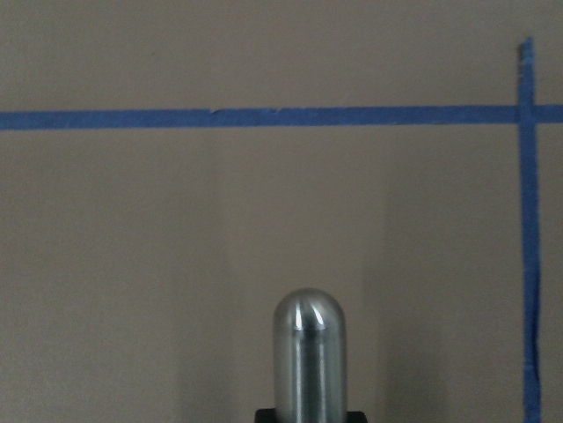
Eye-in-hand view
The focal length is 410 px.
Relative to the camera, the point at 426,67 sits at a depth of two hundred seventeen millimetres.
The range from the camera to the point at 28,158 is two hundred fourteen millimetres.
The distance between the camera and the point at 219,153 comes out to two hundred sixteen millimetres.
